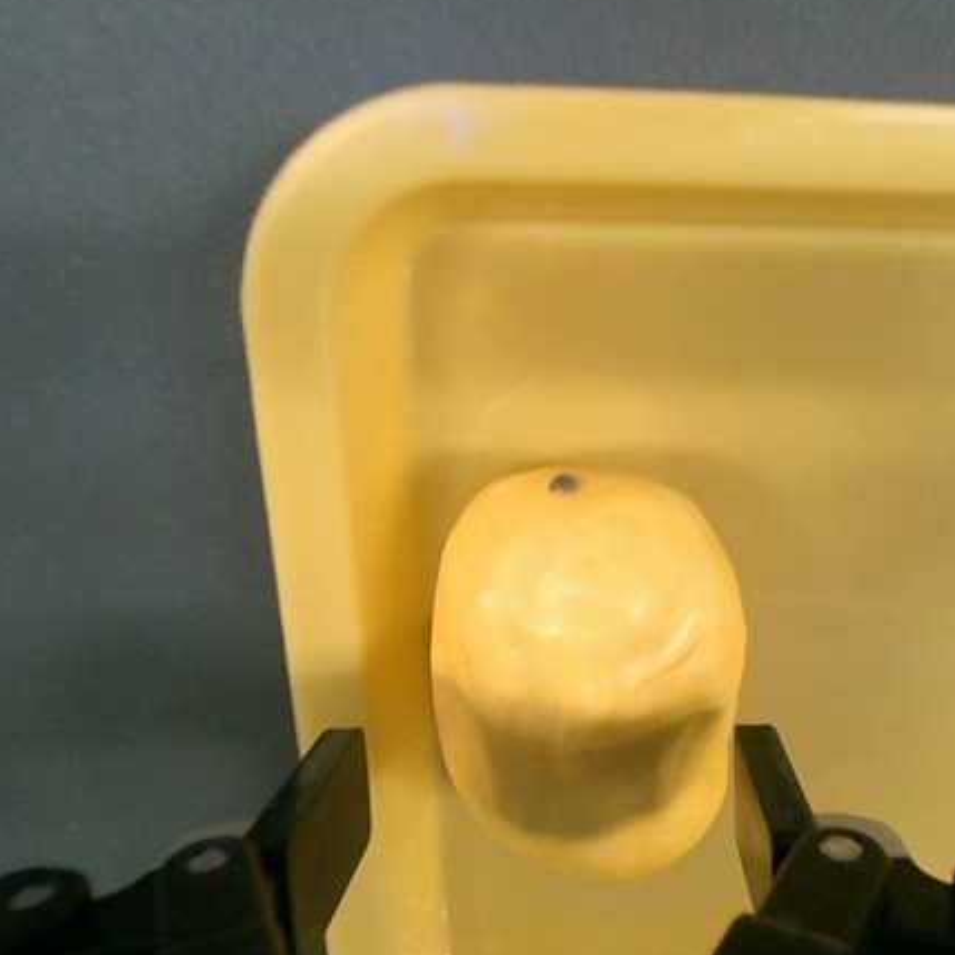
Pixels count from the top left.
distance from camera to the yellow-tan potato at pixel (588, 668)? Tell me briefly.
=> Around 14.7 cm.
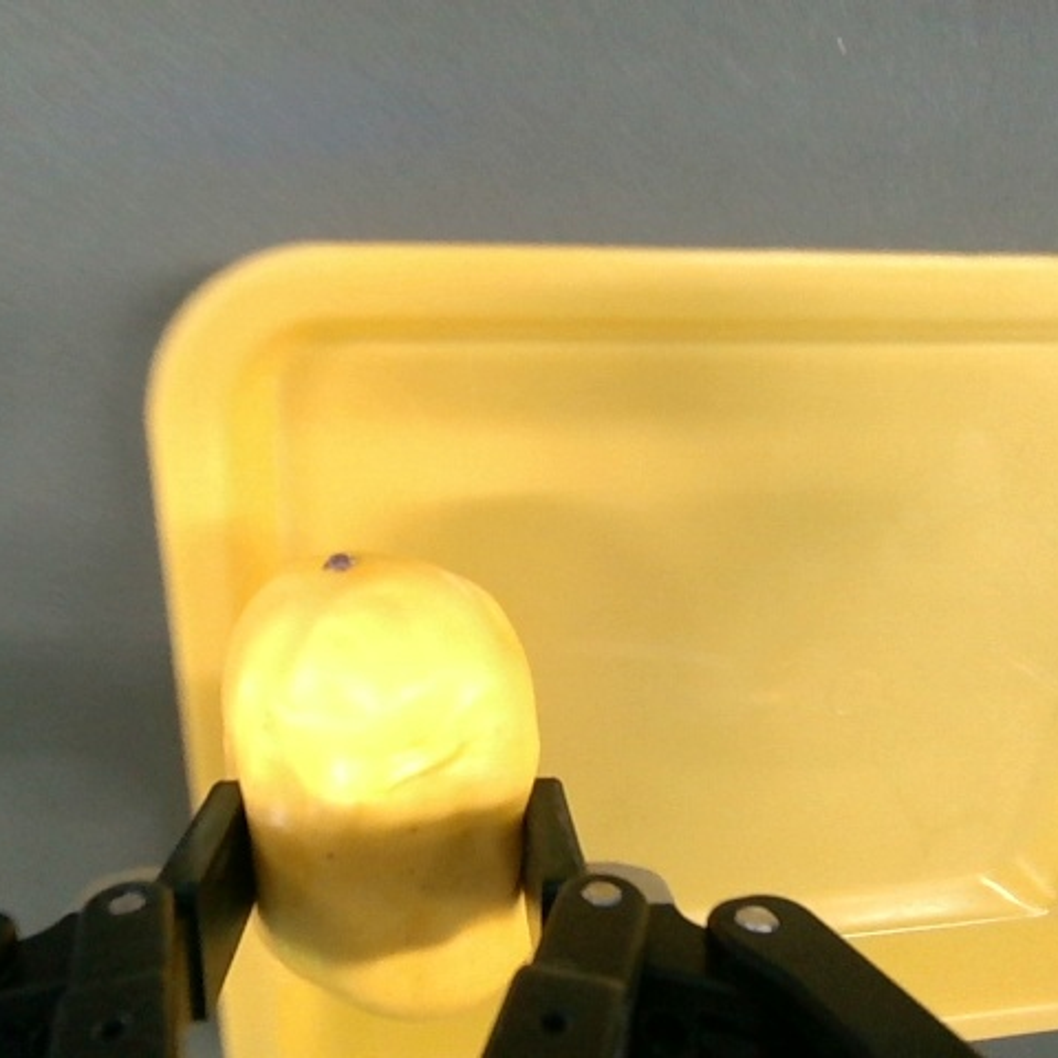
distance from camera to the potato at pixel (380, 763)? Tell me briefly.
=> Around 13.6 cm.
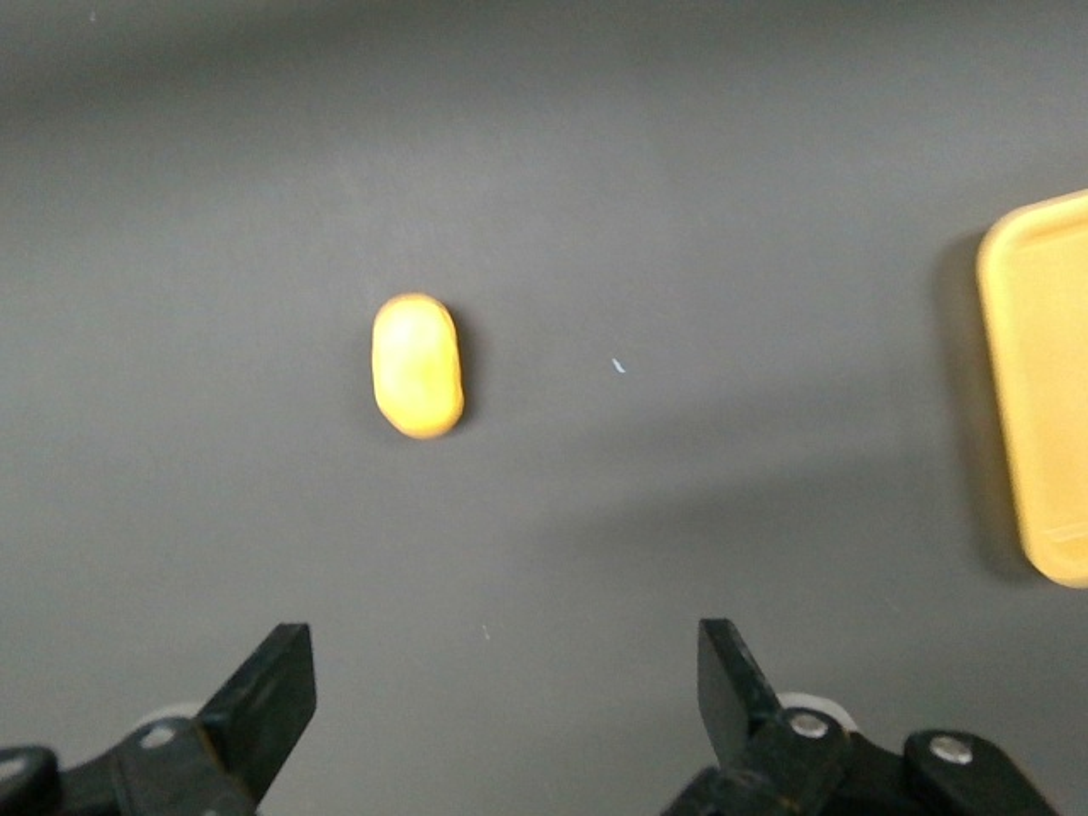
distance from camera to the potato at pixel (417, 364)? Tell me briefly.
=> Around 41.7 cm.
